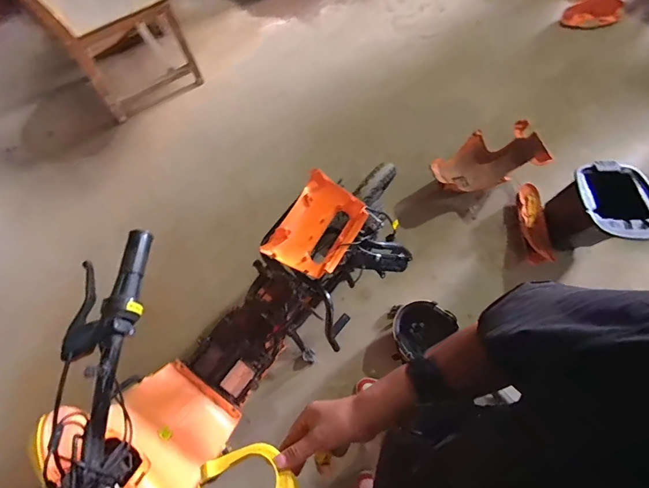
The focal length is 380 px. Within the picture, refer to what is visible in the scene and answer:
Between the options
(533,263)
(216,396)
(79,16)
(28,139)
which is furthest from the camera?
(28,139)

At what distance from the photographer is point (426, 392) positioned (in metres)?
0.476

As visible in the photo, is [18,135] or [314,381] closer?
[314,381]

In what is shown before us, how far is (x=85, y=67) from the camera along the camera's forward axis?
1.442 meters

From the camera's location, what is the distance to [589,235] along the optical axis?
4.887 feet

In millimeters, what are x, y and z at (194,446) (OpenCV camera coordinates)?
(-327, 508, 966)

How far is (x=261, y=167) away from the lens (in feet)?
6.302

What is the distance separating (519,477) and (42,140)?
205.1cm

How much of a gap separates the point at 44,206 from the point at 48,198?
0.037 metres

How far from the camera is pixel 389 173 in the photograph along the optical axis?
1.276 metres

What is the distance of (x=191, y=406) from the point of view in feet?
3.477

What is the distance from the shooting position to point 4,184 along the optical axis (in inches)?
62.05

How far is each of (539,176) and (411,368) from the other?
1436 millimetres

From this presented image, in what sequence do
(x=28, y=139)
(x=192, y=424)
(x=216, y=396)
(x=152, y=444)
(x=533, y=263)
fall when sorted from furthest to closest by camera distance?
(x=28, y=139) → (x=533, y=263) → (x=216, y=396) → (x=192, y=424) → (x=152, y=444)

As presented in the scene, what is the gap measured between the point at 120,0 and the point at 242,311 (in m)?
1.184

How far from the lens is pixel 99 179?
5.322 ft

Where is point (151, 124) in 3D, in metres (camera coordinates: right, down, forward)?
(-0.774, -0.534, 1.716)

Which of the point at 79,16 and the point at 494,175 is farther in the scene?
the point at 494,175

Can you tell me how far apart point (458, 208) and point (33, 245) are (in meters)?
1.756

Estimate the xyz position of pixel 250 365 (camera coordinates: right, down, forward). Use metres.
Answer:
(-0.237, 0.388, 1.224)

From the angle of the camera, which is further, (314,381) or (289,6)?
(289,6)

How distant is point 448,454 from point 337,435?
13.4 cm

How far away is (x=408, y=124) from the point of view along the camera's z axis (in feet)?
6.184
